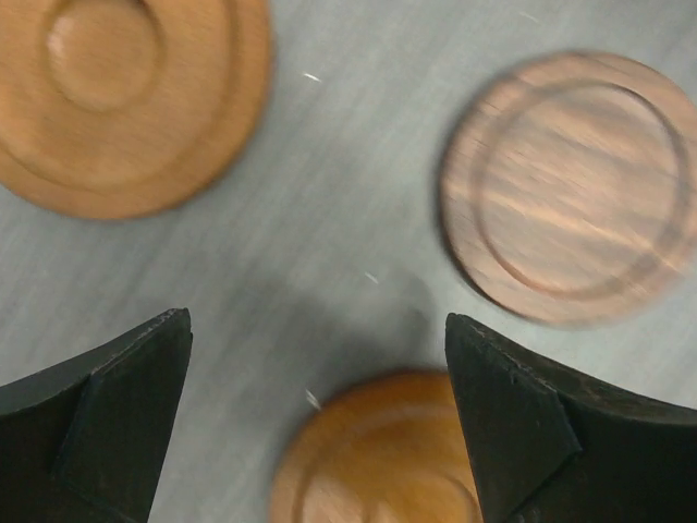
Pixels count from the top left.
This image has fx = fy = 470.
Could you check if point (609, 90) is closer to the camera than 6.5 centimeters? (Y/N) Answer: N
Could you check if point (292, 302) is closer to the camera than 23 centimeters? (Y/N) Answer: Y
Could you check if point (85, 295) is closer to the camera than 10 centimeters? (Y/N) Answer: N
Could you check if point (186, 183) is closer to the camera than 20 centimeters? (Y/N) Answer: Y
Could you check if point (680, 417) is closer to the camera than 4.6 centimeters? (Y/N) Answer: N
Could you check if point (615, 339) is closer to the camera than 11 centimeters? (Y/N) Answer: N
